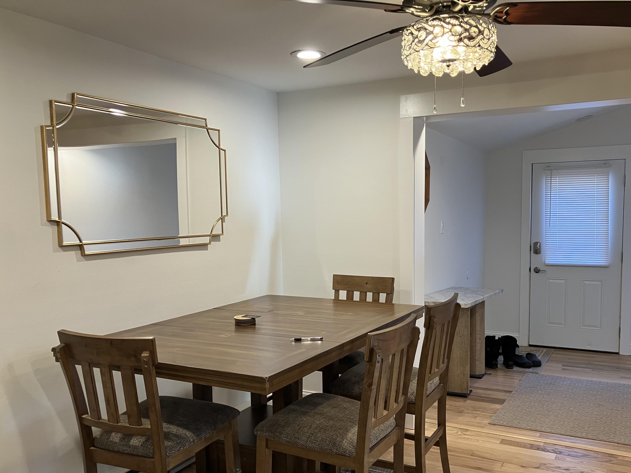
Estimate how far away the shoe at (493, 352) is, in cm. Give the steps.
Opposite edges: (492, 335), (492, 368)
True span across the line of sight ≈ 32.9 cm
Span in pixels = 368 - 335 = 33 px
Focal length ≈ 560 px
Depth = focal length * true span / span in pixels = 560 * 32.9 / 33 = 558.3 cm
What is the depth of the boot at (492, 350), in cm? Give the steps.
Opposite edges: (492, 335), (492, 368)
True span across the line of sight ≈ 32.9 cm
Span in pixels = 368 - 335 = 33 px
Depth = focal length * true span / span in pixels = 560 * 32.9 / 33 = 558.3 cm
